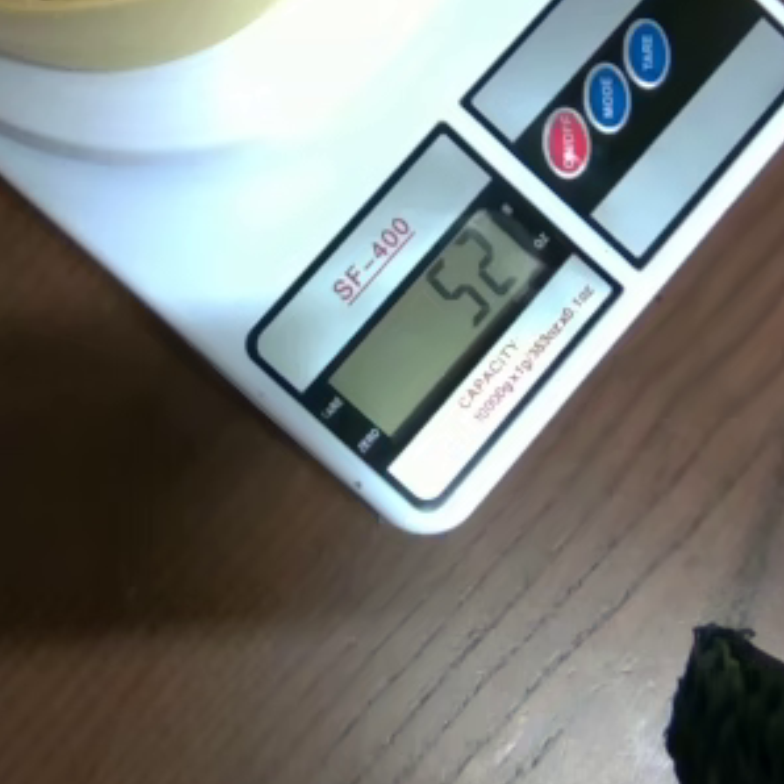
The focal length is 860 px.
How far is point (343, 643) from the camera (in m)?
0.193
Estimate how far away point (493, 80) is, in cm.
19.1
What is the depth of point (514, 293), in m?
0.188
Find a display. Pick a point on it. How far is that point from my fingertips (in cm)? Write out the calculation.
Where the fingertips would meet: at (275, 689), depth: about 9.5 cm
Display: at (477, 280), depth: about 18.7 cm
Forward = object depth - fingertip depth = 18.7 - 9.5 = 9.2 cm
Right of the fingertips: about 4.3 cm
Down from the fingertips: about -5.7 cm
Distance = sqrt(forward^2 + right^2 + down^2) = sqrt(9.2^2 + 4.3^2 + (-5.7)^2) = 11.6 cm
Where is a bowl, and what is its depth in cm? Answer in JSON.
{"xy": [127, 30], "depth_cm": 14.9}
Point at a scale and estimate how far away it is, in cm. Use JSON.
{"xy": [401, 190], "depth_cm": 18.7}
